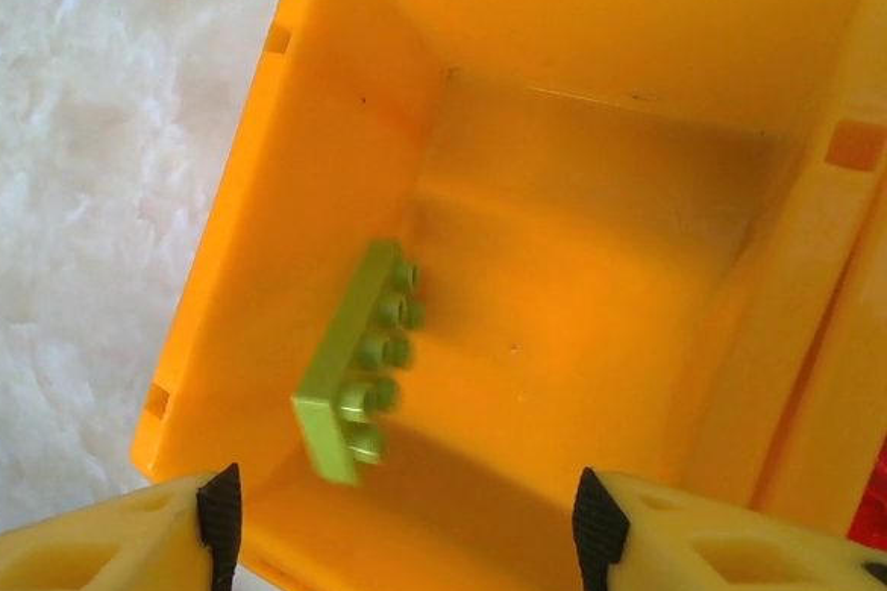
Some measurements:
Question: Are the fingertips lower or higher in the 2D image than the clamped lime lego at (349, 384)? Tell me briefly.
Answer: The fingertips are lower in the 2D image.

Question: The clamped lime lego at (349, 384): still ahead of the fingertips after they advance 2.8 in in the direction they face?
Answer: No.

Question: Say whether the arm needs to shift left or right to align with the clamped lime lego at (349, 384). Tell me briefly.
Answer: For alignment with the clamped lime lego at (349, 384), the direction of travel is left.

